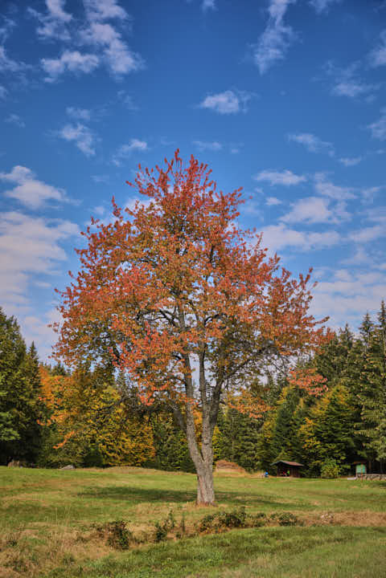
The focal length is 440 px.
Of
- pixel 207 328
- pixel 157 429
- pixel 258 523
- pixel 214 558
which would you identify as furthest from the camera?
pixel 157 429

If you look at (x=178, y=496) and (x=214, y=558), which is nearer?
(x=214, y=558)

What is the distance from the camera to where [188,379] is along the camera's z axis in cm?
1909

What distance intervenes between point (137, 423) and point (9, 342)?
28.4 m

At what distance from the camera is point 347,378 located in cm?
6400

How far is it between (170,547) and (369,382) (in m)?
41.4

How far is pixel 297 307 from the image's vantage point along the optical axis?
1834 centimetres

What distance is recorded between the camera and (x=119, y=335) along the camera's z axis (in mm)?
17688

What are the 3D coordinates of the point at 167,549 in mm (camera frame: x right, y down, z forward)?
(-542, 5586, 9445)

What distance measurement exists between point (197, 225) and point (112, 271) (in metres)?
4.28

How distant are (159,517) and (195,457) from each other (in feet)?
13.4

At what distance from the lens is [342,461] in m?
55.8

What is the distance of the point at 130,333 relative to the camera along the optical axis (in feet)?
54.9

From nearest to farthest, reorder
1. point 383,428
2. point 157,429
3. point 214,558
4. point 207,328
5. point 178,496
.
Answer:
point 214,558, point 207,328, point 178,496, point 383,428, point 157,429

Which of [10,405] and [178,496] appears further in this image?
[10,405]

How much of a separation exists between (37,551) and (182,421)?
416 inches

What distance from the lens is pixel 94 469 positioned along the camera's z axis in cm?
4466

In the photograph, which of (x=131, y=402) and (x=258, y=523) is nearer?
(x=258, y=523)

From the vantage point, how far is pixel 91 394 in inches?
771

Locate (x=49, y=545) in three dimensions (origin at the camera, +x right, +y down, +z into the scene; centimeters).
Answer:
(-298, 534, 917)

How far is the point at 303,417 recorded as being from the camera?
62.8 metres

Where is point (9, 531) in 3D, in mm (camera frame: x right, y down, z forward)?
(-4314, 5693, 10359)

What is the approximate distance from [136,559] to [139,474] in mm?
35965
